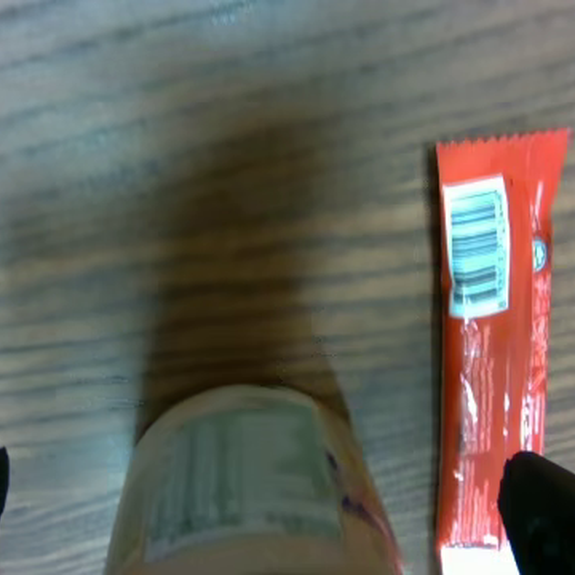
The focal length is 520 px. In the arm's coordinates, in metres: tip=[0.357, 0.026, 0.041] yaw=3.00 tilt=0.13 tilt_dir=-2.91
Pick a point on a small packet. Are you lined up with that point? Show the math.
Small packet: pixel (500, 173)
Spot straight below the gripper: (235, 350)
Offset right in the picture: about 0.061 m
Offset up in the picture: about 0.048 m
Picture right, in the arm's axes = (cos(yaw), sin(yaw)) = (cos(3.00), sin(3.00)) = (-0.990, 0.141)
Picture up, in the arm's axes = (-sin(yaw), cos(yaw)) = (-0.141, -0.990)
Move = offset right * picture right + offset up * picture up = 0.061 * (-0.990, 0.141) + 0.048 * (-0.141, -0.990) = (-0.067, -0.039) m
Target = tip + move = (0.357, 0.026) + (-0.067, -0.039) = (0.290, -0.013) m
Distance to move = sqrt((-0.067)^2 + (-0.039)^2) = 0.078 m
Lined up (within 0.02 m)? 0.078 >= 0.02, so no
